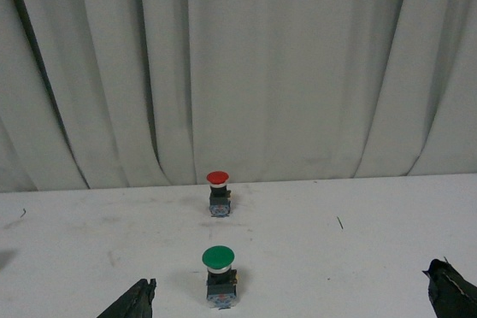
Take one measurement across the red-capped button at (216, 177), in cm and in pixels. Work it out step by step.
Actual size ≈ 3.6 cm
Edges: (207, 177), (228, 177)
Apparent size = 228 - 207 = 21 px
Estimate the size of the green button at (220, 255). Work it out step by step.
Actual size ≈ 3.5 cm
Edges: (204, 263), (232, 251)
Apparent size = √((232 - 204)² + (263 - 251)²) = 30 px
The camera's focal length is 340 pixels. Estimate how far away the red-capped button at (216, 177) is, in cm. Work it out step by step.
Depth = focal length · actual size / apparent size = 340 · 3.6 / 21 = 58.3 cm
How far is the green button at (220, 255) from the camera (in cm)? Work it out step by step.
Depth = focal length · actual size / apparent size = 340 · 3.5 / 30 = 39.7 cm
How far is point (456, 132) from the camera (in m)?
0.646
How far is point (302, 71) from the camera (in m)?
0.577
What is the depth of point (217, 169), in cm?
69.1
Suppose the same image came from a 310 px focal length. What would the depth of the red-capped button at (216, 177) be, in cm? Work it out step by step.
Depth = focal length · actual size / apparent size = 310 · 3.6 / 21 = 53.1 cm
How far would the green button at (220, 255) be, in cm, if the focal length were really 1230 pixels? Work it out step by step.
Depth = focal length · actual size / apparent size = 1230 · 3.5 / 30 = 143.5 cm
